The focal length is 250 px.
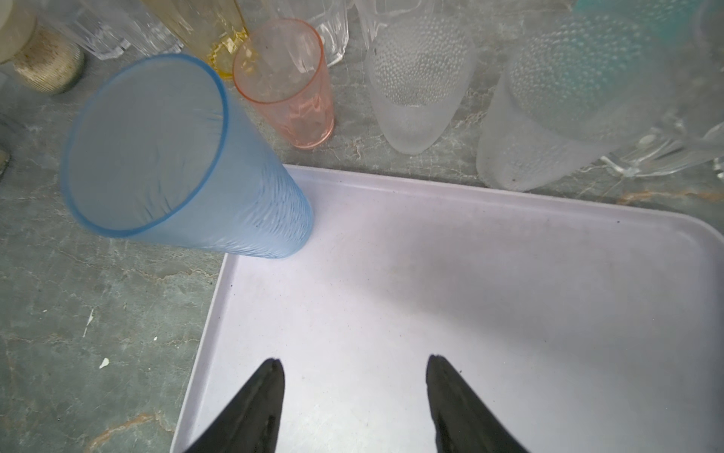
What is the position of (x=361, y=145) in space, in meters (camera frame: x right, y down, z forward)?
(0.008, -0.075, 0.254)

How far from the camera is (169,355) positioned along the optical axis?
0.772 ft

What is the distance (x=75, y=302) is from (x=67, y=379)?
0.226 feet

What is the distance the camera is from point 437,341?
20.1 cm

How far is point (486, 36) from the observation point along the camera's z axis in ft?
0.850

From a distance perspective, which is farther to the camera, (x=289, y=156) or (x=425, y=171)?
(x=289, y=156)

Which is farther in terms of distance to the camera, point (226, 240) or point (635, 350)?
point (635, 350)

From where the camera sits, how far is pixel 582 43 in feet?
0.461

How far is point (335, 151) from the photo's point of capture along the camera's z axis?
257 mm

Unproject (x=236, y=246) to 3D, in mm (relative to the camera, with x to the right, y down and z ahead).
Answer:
(-69, 12, 151)

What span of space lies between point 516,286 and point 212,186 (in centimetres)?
21.8

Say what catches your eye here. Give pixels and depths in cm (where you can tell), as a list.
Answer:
- lilac tray [470,275]: 20.8 cm
- pink glass [289,86]
- tall blue glass [176,157]

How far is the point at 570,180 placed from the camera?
214 millimetres

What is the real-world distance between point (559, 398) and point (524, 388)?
2.2cm

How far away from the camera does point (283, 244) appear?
195 mm

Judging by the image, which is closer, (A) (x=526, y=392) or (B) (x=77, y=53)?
(A) (x=526, y=392)

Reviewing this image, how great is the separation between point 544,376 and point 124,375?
0.360m

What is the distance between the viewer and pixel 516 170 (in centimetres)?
17.3
